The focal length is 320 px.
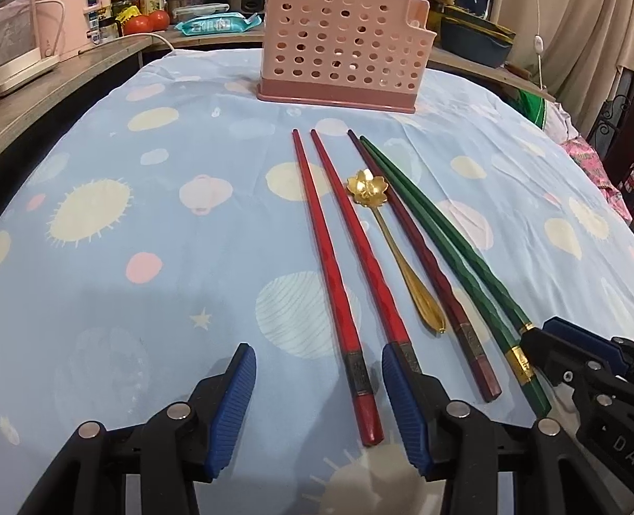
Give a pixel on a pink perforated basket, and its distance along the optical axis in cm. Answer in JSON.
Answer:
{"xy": [343, 58], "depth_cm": 28.0}

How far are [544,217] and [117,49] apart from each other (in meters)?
0.66

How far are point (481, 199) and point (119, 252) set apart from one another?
0.25 metres

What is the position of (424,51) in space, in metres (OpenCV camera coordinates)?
(0.119, -0.230, 0.287)

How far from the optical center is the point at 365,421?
109 millimetres

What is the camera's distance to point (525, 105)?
0.80 meters

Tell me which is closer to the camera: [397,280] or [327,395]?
[327,395]

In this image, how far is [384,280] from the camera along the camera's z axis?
16.1cm

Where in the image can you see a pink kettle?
[67, 7]

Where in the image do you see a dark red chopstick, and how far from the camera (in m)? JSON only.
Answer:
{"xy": [421, 251], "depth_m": 0.176}

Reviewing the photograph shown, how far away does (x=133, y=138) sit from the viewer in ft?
0.77

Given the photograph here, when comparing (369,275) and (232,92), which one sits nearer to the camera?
(369,275)

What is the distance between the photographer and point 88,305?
127 mm

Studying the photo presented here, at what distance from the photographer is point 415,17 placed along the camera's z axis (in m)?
0.30

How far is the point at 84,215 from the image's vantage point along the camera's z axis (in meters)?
0.17

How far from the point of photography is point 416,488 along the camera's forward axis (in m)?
0.09

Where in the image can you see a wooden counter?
(5,100)

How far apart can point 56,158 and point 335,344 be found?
11.57 inches

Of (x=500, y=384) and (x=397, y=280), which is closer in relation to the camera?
(x=500, y=384)

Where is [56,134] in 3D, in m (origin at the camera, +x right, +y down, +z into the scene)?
(-0.313, -0.150, 0.267)

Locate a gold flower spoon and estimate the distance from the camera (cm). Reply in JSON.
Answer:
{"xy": [369, 188], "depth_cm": 20.1}

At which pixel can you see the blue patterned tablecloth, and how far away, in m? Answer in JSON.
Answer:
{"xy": [109, 292], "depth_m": 0.134}

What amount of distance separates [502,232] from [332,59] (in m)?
0.23
